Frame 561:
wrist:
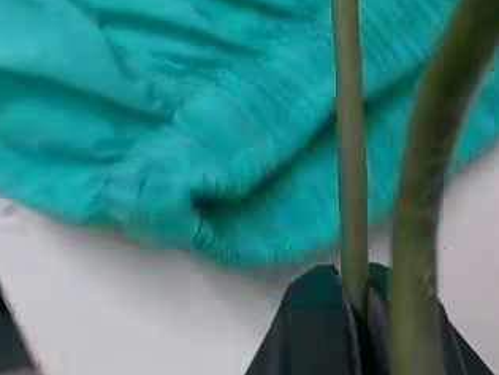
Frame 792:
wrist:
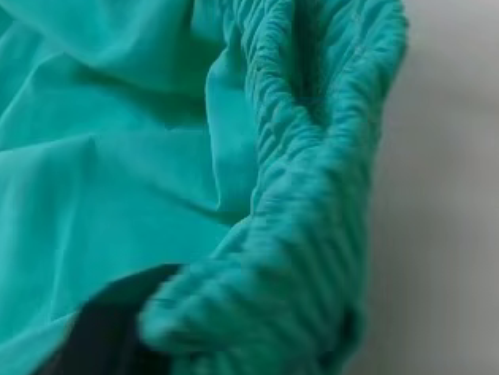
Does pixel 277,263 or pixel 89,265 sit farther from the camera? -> pixel 89,265
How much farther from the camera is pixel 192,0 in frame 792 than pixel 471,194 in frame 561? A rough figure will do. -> 2 centimeters
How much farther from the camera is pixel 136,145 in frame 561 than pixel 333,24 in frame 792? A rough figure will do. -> 3 centimeters
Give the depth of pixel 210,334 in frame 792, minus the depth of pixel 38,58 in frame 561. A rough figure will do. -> -6 centimeters
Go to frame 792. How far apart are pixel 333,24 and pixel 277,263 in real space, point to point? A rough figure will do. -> roughly 5 centimeters
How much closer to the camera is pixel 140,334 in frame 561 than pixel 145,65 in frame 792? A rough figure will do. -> 2 centimeters
